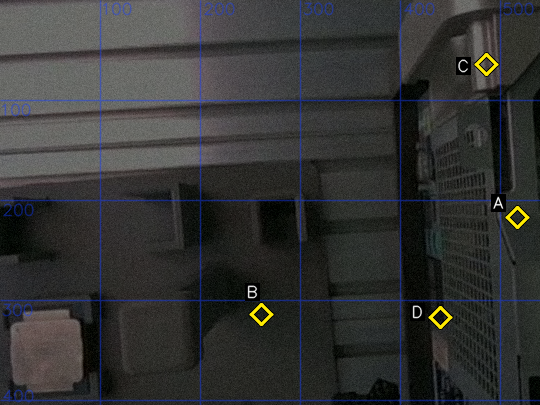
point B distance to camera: 35.9 cm
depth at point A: 20.1 cm
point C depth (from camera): 19.7 cm
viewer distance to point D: 31.0 cm
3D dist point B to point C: 21.8 cm
